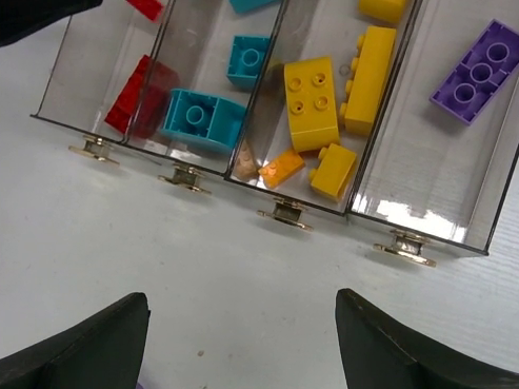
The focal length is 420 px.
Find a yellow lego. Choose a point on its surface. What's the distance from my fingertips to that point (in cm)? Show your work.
Where the fingertips would meet: at (241, 299), depth ≈ 14.9 cm
Yellow lego: at (308, 79), depth ≈ 27.4 cm
Forward = object depth − fingertip depth = 27.4 − 14.9 = 12.5 cm
Right of the fingertips ≈ 4.0 cm
Down from the fingertips ≈ -12.9 cm
Distance = √(forward² + right² + down²) = √(12.5² + 4.0² + (-12.9)²) = 18.4 cm
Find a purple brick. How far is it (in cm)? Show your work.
Pixel: (500, 50)
Edge pixels: (464, 57), (501, 86)
Span in the image = √((501 − 464)² + (86 − 57)²) = 47 px
Real span ≈ 3.2 cm
Distance = focal length × real span ÷ span in the image = 420 × 3.2 ÷ 47 = 28.6 cm
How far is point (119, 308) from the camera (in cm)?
12.3
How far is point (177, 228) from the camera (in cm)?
33.8
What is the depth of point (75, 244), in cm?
36.1
